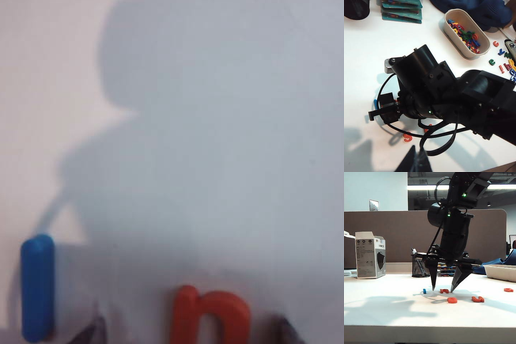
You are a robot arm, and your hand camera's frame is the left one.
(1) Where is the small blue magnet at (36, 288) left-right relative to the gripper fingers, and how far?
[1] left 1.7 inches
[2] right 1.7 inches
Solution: 1
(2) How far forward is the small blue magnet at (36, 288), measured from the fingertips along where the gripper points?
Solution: 0.3 inches
